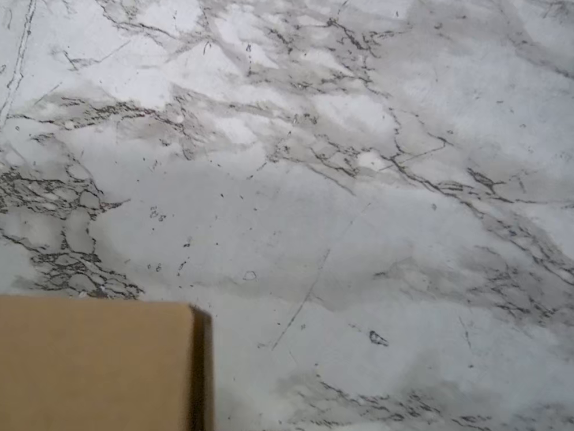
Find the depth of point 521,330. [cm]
Point 521,330 sits about 19.8 centimeters away.
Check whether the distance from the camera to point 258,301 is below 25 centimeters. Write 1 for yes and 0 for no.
1
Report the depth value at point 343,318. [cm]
Looks like 19.1 centimeters.
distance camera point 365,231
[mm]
Estimated at 206 millimeters.
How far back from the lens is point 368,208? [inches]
I'd say 8.3 inches.
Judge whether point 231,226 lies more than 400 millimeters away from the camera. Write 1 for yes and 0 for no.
0
